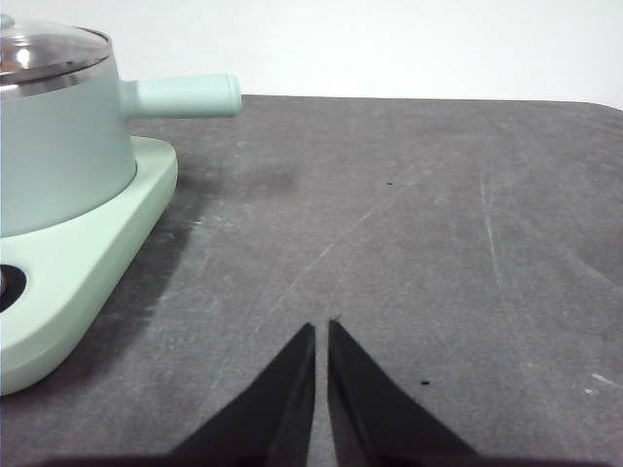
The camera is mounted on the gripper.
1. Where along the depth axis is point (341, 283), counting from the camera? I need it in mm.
About 320 mm from the camera.
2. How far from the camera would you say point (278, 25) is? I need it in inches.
25.1 in or so.
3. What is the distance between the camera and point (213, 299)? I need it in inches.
The camera is 11.9 in from point (213, 299).
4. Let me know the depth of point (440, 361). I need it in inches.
Maybe 10.4 in.
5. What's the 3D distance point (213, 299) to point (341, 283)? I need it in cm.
9.1 cm or so.
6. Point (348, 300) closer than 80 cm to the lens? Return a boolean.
True
